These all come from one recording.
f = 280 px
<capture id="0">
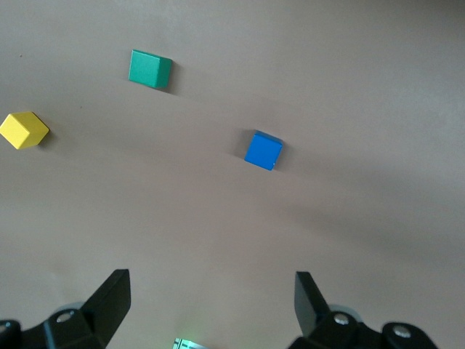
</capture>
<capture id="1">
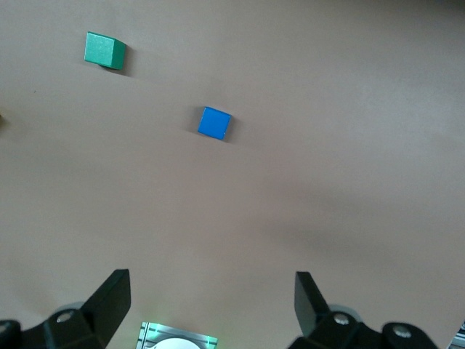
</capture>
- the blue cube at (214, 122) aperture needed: 54 mm
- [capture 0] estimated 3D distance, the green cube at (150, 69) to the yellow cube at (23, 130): 280 mm
